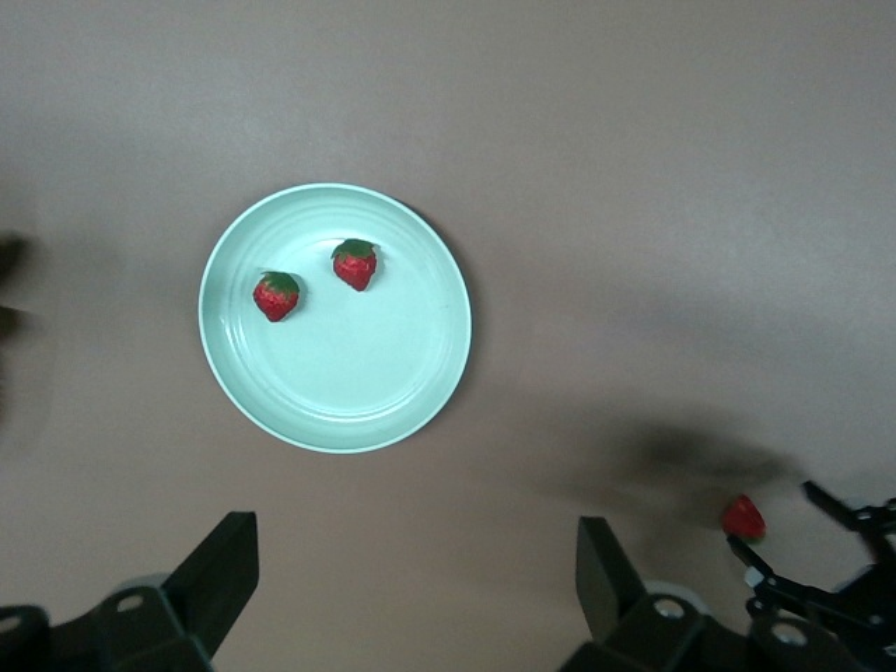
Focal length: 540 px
Q: Answer with the object that is smaller in real life, the red strawberry seen at column 353, row 258 or the plate seen at column 359, row 367.
A: the red strawberry
Q: On the screen, to get to the plate seen at column 359, row 367, which vertical direction does the red strawberry seen at column 353, row 258 need to take?
A: down
